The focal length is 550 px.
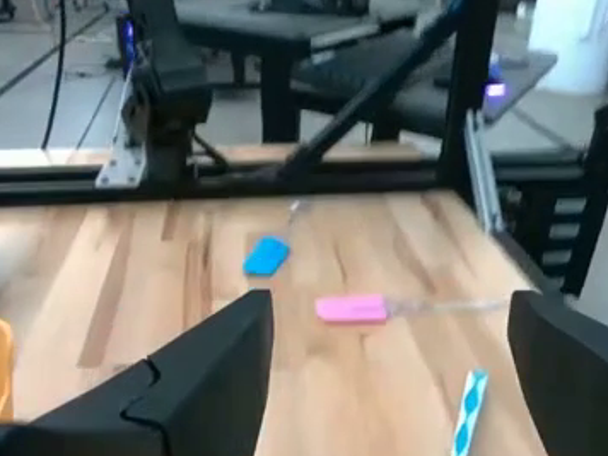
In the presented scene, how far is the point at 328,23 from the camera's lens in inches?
40.32

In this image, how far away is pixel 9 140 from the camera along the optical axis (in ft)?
9.889

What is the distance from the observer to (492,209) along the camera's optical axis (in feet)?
2.065

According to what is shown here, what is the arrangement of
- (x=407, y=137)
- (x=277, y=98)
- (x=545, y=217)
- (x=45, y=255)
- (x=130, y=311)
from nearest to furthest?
(x=130, y=311) → (x=45, y=255) → (x=545, y=217) → (x=407, y=137) → (x=277, y=98)

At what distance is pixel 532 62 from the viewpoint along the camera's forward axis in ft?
3.686

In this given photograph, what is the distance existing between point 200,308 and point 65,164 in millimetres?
353

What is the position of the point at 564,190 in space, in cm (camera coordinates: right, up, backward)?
(35.4, 5.1, -72.6)

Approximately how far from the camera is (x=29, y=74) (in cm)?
407.1

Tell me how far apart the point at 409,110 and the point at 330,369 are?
51.0cm

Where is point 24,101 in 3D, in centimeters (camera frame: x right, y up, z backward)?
(-174.9, 79.8, -357.8)

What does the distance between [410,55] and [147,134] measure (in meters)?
0.320

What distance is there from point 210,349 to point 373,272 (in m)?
0.474

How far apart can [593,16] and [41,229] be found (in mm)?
3753

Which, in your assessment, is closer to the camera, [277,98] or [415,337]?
[415,337]

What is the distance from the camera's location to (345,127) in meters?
0.668

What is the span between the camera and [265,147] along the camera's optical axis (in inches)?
31.98

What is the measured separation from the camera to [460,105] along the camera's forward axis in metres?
0.658

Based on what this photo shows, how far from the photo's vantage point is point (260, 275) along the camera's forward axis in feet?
1.762

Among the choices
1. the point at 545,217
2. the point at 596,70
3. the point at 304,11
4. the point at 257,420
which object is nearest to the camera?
the point at 257,420

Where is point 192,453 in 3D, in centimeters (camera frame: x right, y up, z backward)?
(-1.3, -2.7, -6.7)

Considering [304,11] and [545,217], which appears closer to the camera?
[545,217]

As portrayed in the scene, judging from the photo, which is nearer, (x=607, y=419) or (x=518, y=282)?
(x=607, y=419)

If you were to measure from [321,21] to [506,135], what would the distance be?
238.2 cm
